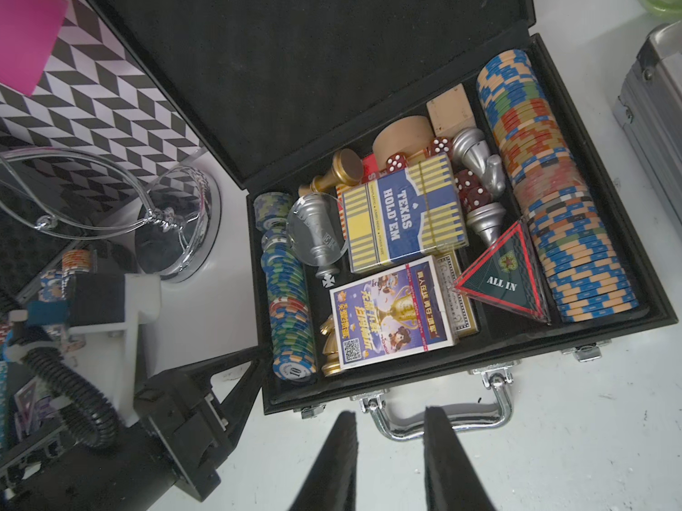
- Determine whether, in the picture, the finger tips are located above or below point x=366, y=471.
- Above.
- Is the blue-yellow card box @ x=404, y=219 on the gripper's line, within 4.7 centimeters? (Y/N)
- Y.
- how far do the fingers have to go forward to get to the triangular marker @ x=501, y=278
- 10.2 centimeters.
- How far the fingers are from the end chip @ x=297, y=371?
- 16.1 centimeters.
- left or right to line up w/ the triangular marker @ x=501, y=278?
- Right.
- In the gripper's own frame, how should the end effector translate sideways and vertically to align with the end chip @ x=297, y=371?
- 5.2 centimeters left, 10.2 centimeters down.
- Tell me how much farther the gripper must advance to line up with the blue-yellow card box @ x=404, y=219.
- 13.6 centimeters.
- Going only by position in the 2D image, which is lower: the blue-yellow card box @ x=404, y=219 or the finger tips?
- The finger tips.
